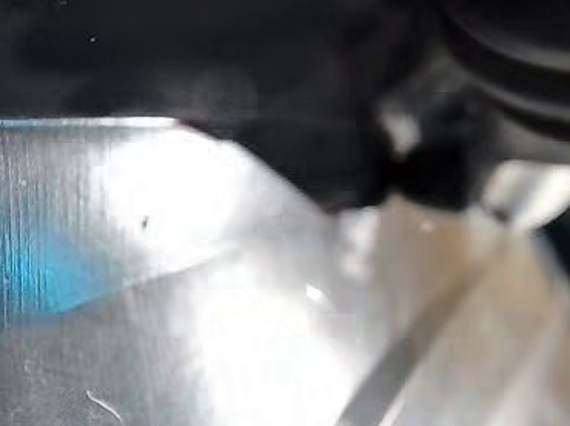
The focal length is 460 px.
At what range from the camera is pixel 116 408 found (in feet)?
0.275

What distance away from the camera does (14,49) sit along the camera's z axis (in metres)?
0.079

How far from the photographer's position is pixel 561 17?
9.6 cm

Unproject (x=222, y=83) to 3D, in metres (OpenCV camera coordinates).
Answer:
(-0.014, -0.029, 0.105)

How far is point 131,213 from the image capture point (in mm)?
94

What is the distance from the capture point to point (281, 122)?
12.0cm

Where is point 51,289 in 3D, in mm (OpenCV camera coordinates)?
(-44, 14, 82)

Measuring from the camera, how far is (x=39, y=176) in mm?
83

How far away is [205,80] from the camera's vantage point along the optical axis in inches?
4.03

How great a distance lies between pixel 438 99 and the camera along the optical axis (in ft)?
0.464

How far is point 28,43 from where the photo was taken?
8.0 cm
